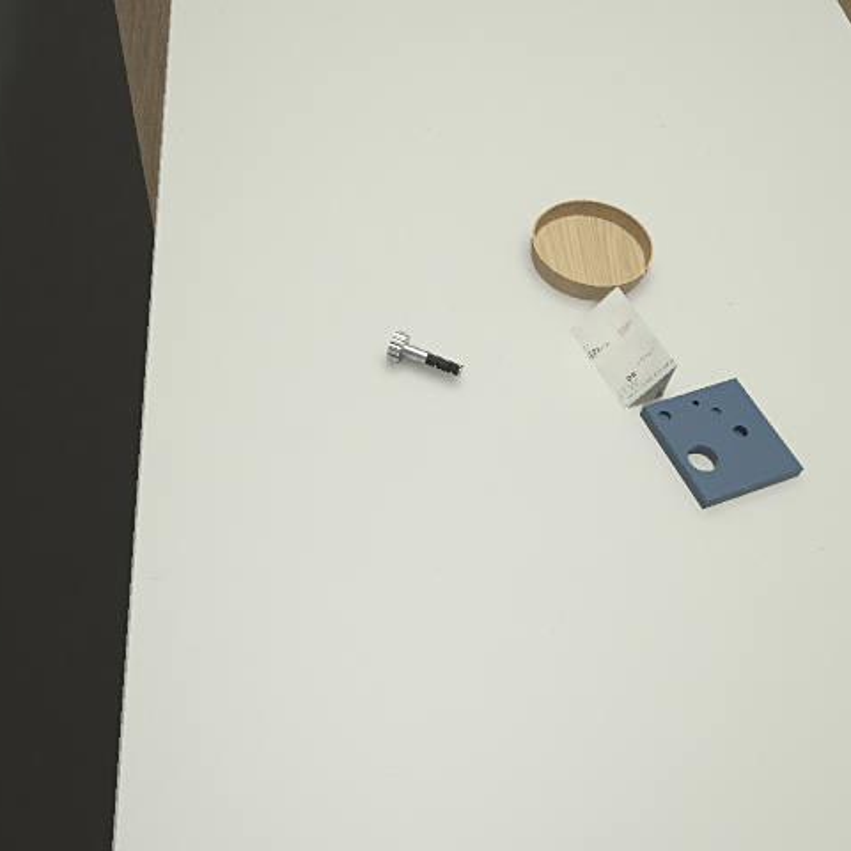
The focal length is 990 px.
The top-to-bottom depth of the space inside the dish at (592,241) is 1.6 centimetres.
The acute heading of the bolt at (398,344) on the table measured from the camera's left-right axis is 23 deg.
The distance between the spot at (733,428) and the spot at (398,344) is 26.0 centimetres.
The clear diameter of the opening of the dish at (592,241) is 10.0 centimetres.
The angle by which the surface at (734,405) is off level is 0 deg.
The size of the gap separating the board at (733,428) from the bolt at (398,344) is 13.9 centimetres.
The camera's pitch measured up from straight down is 36 deg.
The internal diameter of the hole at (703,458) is 2.3 centimetres.
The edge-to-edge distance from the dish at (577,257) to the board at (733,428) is 11.0 centimetres.
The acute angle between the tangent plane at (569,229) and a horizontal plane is 0 deg.
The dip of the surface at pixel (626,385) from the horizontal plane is 50 deg.
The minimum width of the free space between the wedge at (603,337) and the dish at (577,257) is 1.8 centimetres.
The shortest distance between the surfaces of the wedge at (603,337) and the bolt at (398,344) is 10.5 centimetres.
